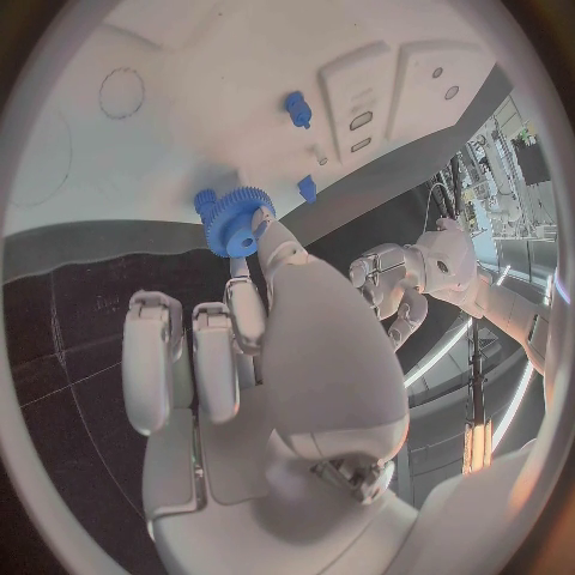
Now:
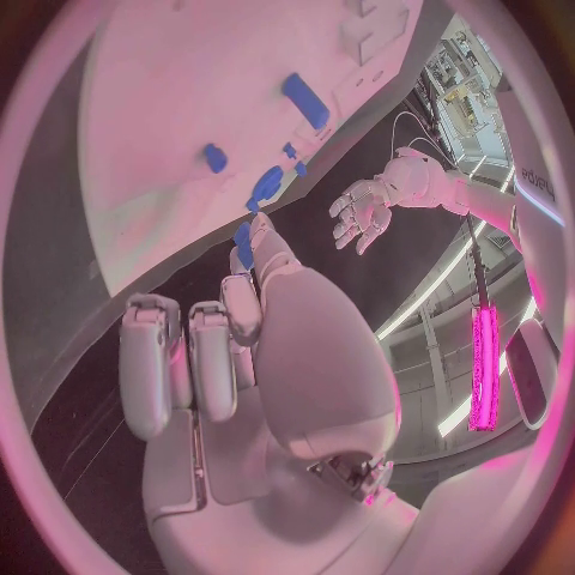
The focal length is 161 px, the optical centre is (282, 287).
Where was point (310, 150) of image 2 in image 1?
[330, 167]
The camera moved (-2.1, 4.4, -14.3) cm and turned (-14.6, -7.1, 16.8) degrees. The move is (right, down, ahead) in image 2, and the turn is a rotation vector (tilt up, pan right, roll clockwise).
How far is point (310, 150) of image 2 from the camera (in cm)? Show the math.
In image 1: (330, 167)
Lens distortion: too large to triangulate
Estimated depth ≈ 27.7 cm
